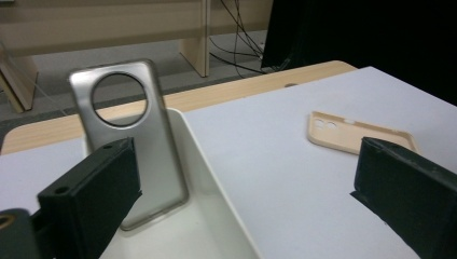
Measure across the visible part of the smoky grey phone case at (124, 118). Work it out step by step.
Physical span ≈ 16.7 cm
Edge pixels: (109, 65), (153, 218)
Span in the image = √((153 - 109)² + (218 - 65)²) = 159 px
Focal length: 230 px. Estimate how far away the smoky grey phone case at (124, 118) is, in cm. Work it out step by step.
Depth = focal length × physical span / span in the image = 230 × 16.7 / 159 = 24.2 cm
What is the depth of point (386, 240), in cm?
26.1
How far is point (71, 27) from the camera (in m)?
1.322
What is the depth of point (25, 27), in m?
1.237
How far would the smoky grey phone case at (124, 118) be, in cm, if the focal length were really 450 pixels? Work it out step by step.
Depth = focal length × physical span / span in the image = 450 × 16.7 / 159 = 47.3 cm
